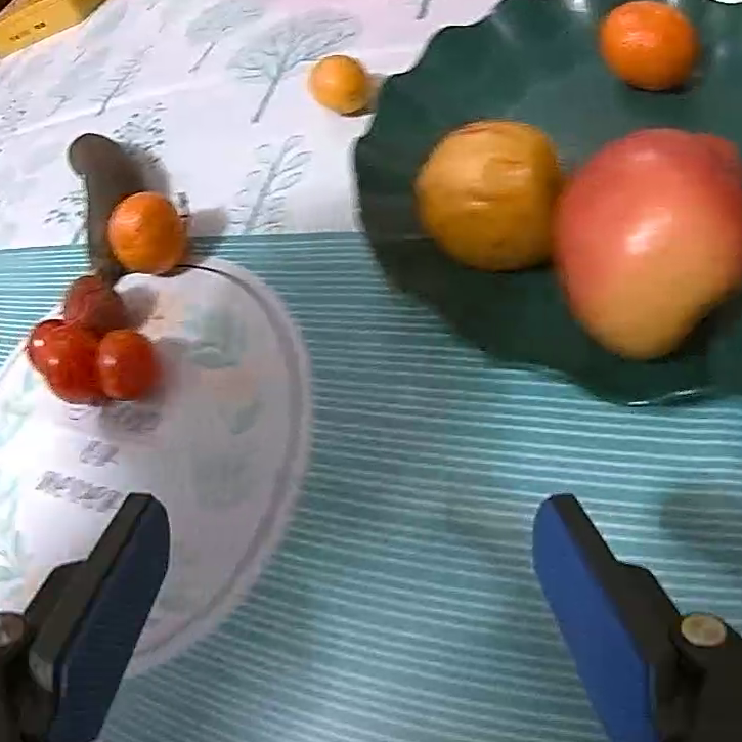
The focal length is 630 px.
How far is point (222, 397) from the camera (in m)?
0.247
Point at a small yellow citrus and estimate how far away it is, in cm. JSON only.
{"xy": [487, 188], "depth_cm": 19.3}
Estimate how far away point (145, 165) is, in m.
0.365
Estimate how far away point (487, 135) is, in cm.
19.6
